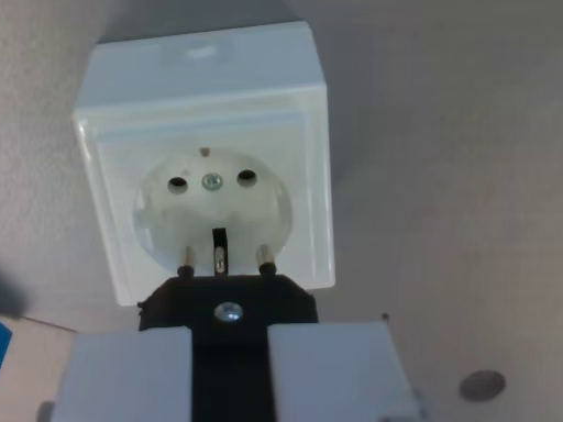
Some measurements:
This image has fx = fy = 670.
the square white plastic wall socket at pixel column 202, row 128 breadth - 2.3 in
